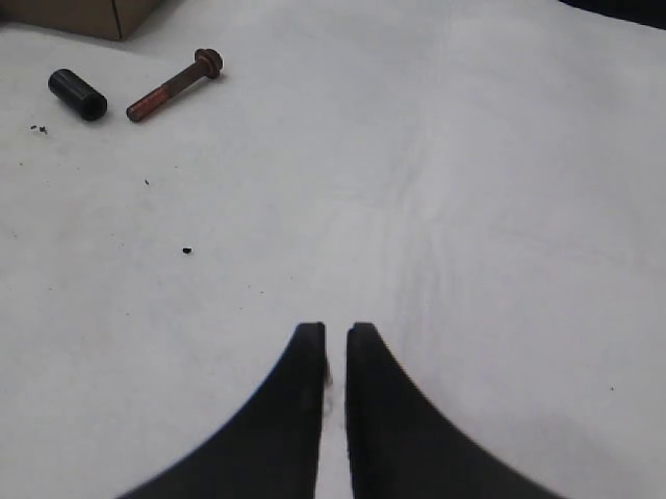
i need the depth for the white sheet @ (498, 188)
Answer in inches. I'd estimate 12.5 in.
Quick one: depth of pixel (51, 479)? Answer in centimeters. Somewhere near 18.2 cm.
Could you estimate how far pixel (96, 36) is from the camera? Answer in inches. Estimated at 14.4 in.
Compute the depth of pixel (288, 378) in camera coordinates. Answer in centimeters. Roughly 8.7 cm from the viewpoint.
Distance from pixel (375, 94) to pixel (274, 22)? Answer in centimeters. roughly 11.4 cm
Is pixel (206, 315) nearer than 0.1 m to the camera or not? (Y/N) N
